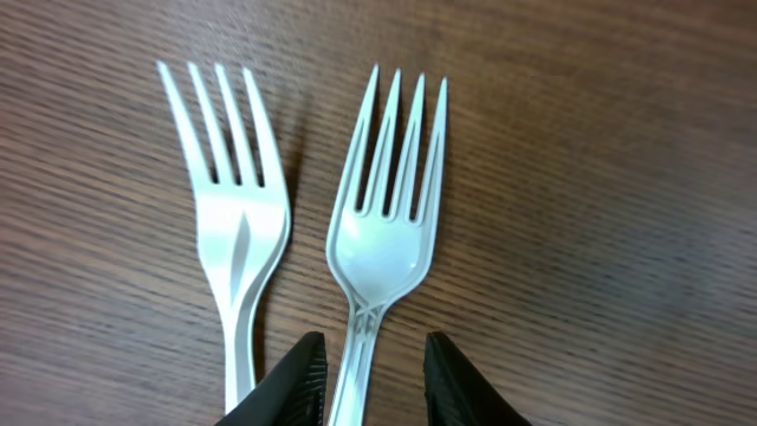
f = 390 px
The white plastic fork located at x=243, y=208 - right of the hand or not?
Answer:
No.
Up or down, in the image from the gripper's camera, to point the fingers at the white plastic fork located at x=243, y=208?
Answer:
up
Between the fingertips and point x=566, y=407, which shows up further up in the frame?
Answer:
The fingertips.
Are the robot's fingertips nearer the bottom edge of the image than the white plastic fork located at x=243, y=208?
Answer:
Yes.
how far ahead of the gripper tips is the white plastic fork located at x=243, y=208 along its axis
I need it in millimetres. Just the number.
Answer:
26
